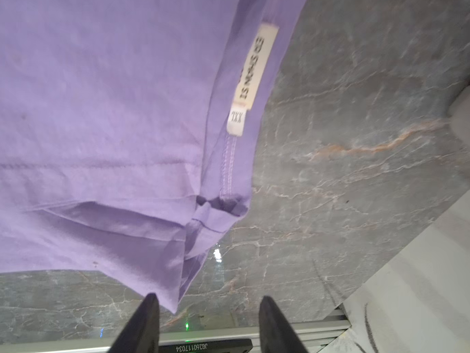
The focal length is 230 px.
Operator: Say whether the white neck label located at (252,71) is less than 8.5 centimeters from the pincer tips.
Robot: no
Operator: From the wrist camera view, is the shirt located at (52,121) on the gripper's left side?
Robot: yes
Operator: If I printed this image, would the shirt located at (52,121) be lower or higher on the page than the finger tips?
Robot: In the image, the shirt located at (52,121) appears higher than the finger tips.
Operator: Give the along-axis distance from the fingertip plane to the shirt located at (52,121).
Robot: Around 0.049 meters forward.
